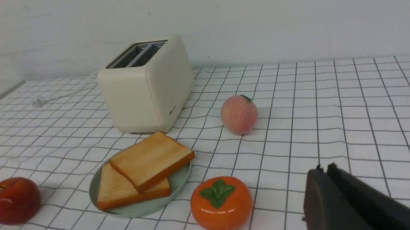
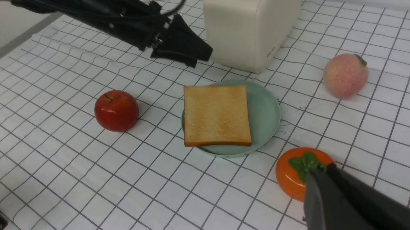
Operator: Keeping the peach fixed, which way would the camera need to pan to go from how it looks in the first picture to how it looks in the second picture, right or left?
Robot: left
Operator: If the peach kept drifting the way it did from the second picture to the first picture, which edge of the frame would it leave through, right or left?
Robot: left
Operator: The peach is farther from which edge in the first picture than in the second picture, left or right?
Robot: right
